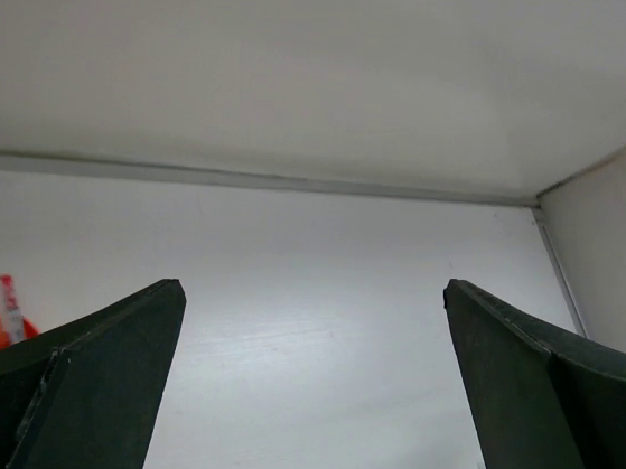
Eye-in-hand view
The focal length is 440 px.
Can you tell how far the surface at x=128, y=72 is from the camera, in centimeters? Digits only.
43.0
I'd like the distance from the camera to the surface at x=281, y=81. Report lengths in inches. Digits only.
18.4
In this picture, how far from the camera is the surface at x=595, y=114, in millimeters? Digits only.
623
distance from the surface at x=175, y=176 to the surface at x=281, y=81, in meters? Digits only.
0.200
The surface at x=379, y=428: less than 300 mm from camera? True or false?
False.
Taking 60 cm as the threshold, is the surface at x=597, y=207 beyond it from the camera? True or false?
True.
